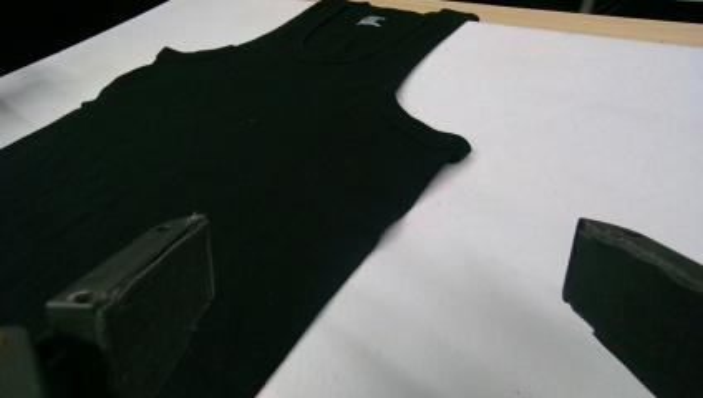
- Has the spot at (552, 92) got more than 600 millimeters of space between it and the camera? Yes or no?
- no
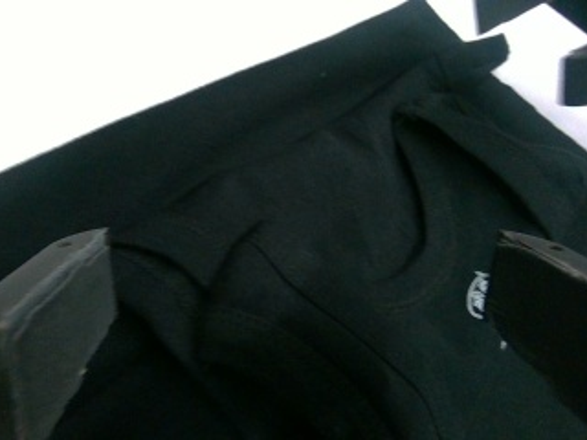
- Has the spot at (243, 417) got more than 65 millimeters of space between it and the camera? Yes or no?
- yes
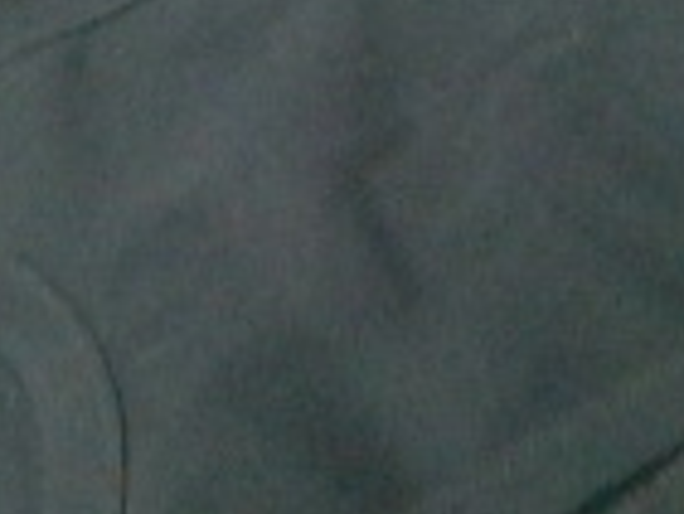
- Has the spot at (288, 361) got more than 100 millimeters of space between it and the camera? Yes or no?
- yes
